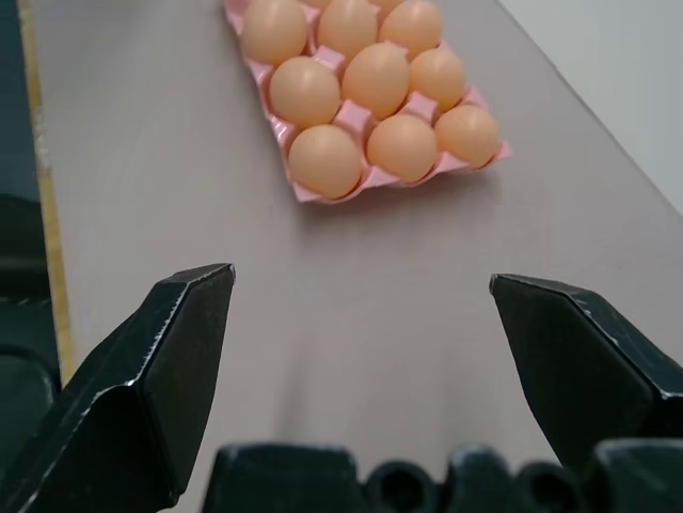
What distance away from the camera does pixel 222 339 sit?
9.4 cm

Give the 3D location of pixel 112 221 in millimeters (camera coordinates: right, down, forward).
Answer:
(-117, -18, 220)

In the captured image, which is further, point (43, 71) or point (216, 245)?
point (43, 71)

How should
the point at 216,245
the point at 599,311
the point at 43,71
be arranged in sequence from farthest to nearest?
the point at 43,71 > the point at 216,245 > the point at 599,311

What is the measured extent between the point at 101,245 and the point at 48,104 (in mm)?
114

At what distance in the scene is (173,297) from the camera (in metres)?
0.07

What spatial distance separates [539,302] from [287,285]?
0.14m

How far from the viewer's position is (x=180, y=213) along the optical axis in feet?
0.74

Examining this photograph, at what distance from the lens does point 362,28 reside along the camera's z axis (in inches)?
10.44

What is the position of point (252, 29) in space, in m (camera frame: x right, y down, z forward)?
(-0.049, -0.132, 0.246)

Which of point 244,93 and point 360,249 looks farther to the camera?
point 244,93

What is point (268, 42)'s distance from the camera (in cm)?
24.3

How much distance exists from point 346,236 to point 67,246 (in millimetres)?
141

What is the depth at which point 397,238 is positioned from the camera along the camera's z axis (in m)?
0.24

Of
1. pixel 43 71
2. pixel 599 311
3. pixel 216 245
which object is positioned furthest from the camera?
pixel 43 71

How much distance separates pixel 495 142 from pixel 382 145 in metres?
0.07

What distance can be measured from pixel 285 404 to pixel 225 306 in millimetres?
100

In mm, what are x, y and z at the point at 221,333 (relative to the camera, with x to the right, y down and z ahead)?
(-25, 17, 93)

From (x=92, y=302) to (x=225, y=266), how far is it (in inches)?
5.23

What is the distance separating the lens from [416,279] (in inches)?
8.74

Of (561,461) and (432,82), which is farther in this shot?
(432,82)

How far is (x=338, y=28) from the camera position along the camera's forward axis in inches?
10.32

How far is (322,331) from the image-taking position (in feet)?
0.66
